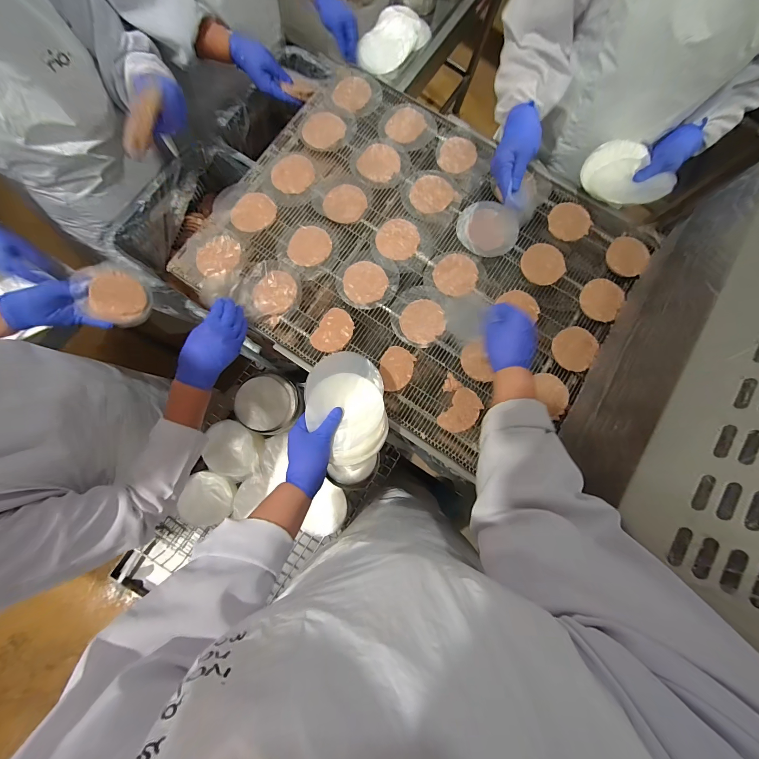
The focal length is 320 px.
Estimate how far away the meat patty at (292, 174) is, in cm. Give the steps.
Edge pixels: (270, 174), (315, 174)
Real span ~ 9.3 cm
Apparent span = 315 - 270 = 45 px
Depth = focal length * real span / apparent span = 320 * 9.3 / 45 = 66.1 cm
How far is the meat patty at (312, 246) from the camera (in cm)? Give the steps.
Edge pixels: (287, 247), (332, 247)
Real span ~ 9.0 cm
Apparent span = 332 - 287 = 45 px
Depth = focal length * real span / apparent span = 320 * 9.0 / 45 = 64.0 cm
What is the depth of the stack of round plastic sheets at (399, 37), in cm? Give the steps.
Edge pixels: (416, 13), (362, 69)
Real span ~ 23.0 cm
Apparent span = sqrt((416 - 362)**2 + (69 - 13)**2) = 78 px
Depth = focal length * real span / apparent span = 320 * 23.0 / 78 = 94.4 cm
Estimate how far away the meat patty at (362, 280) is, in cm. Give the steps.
Edge pixels: (342, 283), (389, 283)
Real span ~ 9.0 cm
Apparent span = 389 - 342 = 47 px
Depth = focal length * real span / apparent span = 320 * 9.0 / 47 = 61.3 cm
